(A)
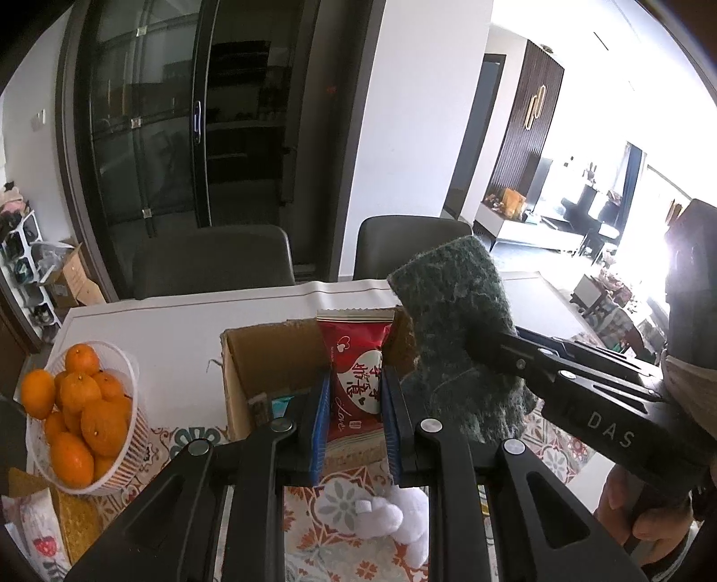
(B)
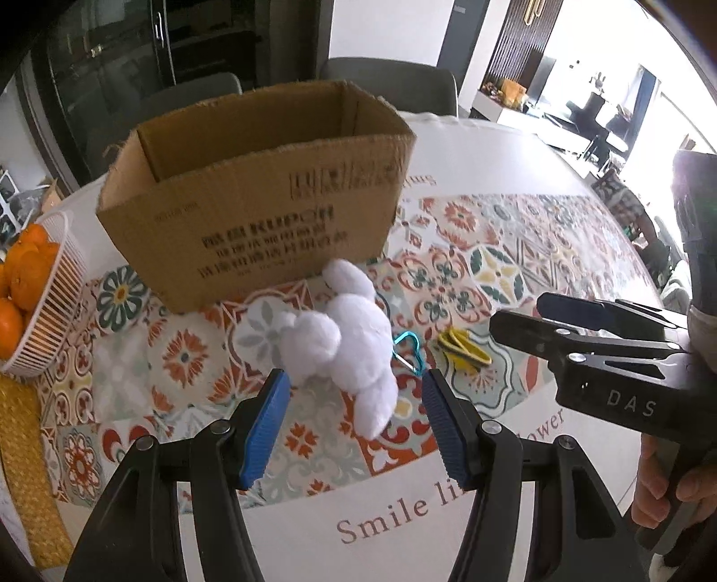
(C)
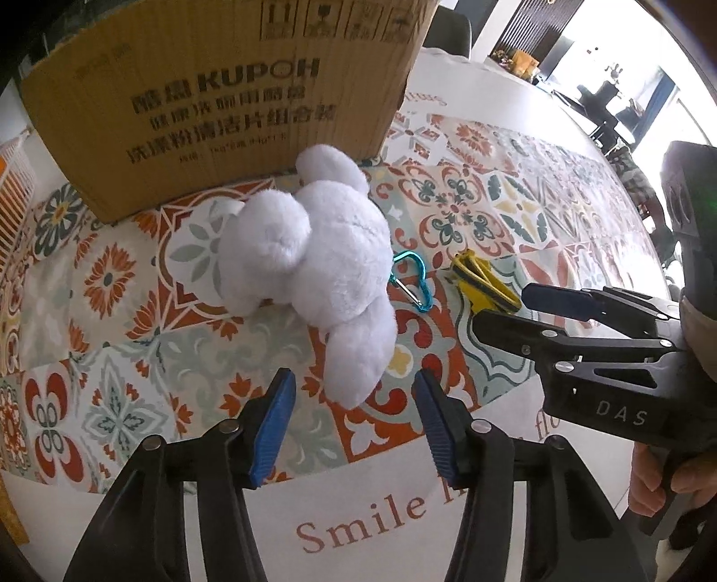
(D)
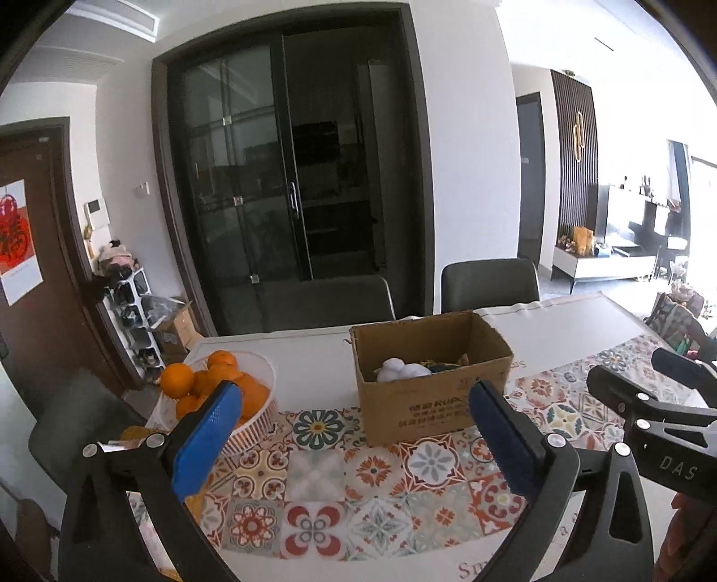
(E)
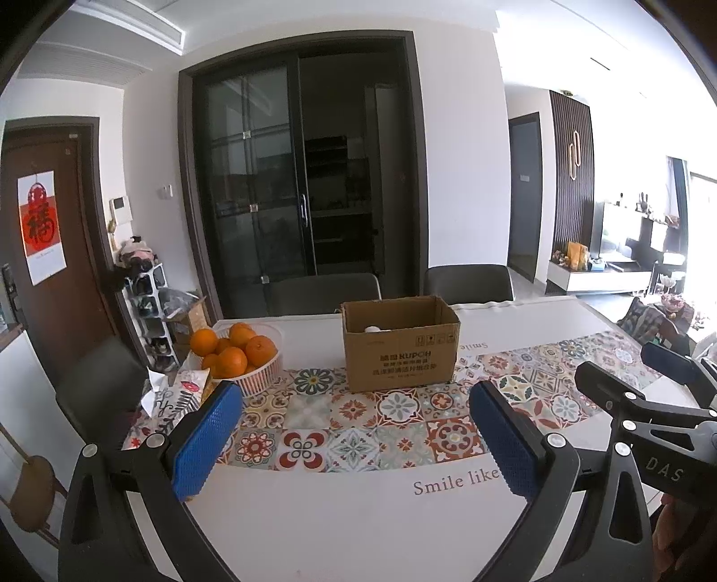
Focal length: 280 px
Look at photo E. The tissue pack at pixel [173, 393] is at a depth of 0.4 m.
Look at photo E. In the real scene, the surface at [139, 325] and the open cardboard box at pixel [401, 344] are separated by 2.1 m, point to point.
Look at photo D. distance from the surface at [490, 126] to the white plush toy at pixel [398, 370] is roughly 1.5 m
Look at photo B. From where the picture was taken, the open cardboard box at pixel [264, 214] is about 0.2 m away.
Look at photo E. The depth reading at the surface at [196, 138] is 1.4 m.
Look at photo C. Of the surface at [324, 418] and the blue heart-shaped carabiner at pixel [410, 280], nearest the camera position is the surface at [324, 418].
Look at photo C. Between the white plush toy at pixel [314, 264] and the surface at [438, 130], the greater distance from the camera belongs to the surface at [438, 130].
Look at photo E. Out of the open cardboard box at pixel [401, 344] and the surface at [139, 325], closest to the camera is the open cardboard box at pixel [401, 344].
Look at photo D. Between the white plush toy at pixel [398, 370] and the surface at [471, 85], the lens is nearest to the white plush toy at pixel [398, 370].
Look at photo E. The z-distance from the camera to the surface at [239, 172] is 1.6 m.
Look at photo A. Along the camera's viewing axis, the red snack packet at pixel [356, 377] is 0.1 m out.
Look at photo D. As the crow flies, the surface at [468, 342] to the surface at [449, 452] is 0.2 m.
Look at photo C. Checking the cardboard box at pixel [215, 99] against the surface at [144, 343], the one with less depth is the cardboard box at pixel [215, 99].
